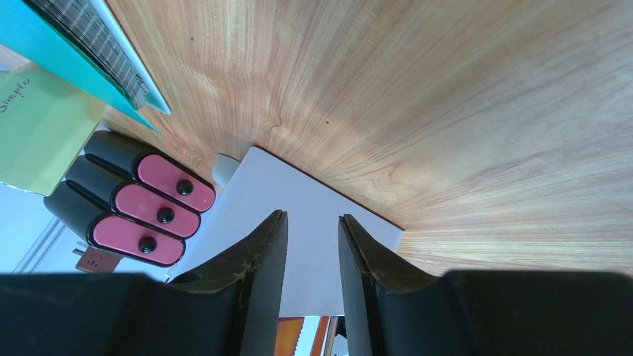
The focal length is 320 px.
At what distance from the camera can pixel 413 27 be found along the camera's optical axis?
3.11 inches

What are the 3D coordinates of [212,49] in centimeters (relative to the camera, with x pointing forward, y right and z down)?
(13.7, -4.3, -5.5)

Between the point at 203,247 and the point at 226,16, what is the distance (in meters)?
0.157

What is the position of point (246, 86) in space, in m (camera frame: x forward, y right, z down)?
(0.156, -0.032, -0.044)

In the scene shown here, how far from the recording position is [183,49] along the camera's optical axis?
150mm

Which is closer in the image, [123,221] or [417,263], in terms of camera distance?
[417,263]

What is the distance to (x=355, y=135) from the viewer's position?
148 millimetres

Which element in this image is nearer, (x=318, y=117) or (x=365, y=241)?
(x=365, y=241)

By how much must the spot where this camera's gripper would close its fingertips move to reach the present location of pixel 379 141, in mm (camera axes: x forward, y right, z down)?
(-7, 30, -33)

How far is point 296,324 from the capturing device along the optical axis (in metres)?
0.225

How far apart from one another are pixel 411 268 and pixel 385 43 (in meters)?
0.061

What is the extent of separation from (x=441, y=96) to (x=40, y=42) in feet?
0.777

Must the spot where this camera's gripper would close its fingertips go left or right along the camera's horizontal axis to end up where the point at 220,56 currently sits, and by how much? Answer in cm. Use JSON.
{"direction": "left", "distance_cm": 4.0}

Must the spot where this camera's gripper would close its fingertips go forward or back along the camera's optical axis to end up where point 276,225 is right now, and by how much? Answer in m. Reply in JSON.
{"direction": "back", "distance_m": 0.034}

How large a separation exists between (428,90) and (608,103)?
1.65 inches

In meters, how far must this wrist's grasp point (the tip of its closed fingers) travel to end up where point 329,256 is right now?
0.102

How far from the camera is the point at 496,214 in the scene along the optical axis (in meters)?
0.154

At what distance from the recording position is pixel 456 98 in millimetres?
95

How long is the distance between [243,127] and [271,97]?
0.234ft

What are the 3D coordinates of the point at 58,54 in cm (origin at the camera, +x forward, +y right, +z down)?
(20.0, -16.1, -7.8)

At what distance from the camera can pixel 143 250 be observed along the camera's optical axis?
0.558 meters

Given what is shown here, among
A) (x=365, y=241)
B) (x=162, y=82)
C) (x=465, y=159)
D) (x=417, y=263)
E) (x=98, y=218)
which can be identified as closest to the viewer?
(x=365, y=241)

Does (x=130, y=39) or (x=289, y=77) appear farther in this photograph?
(x=130, y=39)

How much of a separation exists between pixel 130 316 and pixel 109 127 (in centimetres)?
67.0

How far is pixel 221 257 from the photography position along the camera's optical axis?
0.089m

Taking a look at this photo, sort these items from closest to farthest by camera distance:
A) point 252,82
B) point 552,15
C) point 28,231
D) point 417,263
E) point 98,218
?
point 552,15
point 252,82
point 417,263
point 98,218
point 28,231

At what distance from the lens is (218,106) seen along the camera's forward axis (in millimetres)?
201
